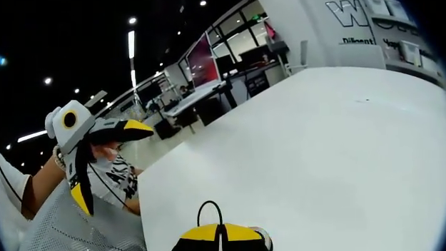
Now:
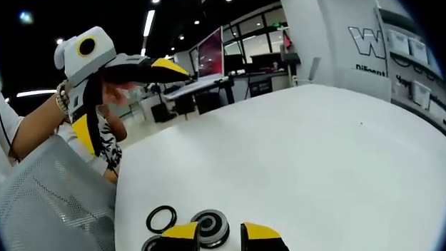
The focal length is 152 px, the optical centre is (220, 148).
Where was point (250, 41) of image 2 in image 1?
[234, 40]
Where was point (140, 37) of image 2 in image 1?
[126, 60]
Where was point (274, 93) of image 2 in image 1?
[272, 87]
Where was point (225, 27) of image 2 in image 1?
[208, 31]
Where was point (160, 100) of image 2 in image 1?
[161, 116]
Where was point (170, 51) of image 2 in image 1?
[160, 67]
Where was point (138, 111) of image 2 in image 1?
hidden
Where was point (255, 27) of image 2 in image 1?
[236, 24]
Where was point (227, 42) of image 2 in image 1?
[213, 45]
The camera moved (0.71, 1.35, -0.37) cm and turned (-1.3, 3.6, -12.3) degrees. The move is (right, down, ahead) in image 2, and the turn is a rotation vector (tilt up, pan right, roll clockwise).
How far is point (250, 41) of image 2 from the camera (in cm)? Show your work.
Same point in image 1: (234, 40)
Lens distortion: too large to triangulate
Estimated depth ≈ 298.8 cm
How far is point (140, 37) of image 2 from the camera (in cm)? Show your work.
Same point in image 1: (126, 60)
Lens distortion: too large to triangulate
Estimated depth ≈ 248.4 cm
